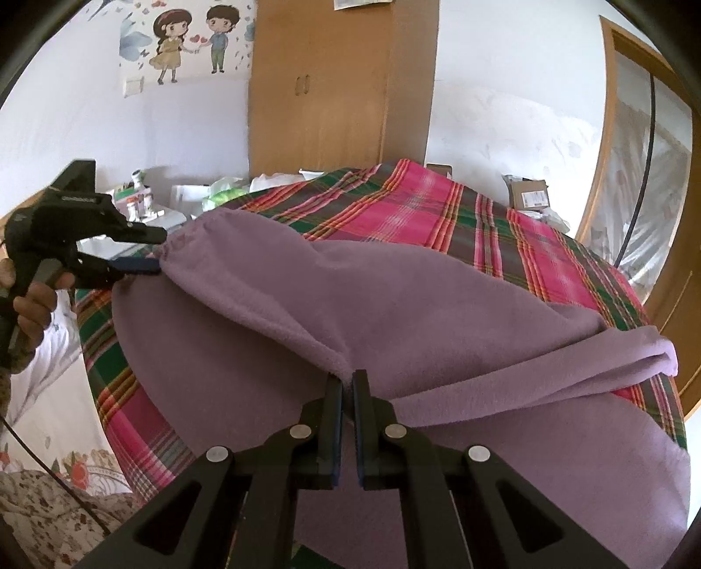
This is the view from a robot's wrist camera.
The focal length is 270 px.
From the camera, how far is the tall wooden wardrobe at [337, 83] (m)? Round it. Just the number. 0.82
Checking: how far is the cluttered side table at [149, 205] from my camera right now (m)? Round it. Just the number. 0.73
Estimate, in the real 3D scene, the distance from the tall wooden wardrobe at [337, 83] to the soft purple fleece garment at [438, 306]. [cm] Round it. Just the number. 111
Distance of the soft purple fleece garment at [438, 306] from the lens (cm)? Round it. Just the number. 18
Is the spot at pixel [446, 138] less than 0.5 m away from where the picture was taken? No.
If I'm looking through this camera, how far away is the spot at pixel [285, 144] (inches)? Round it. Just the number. 44
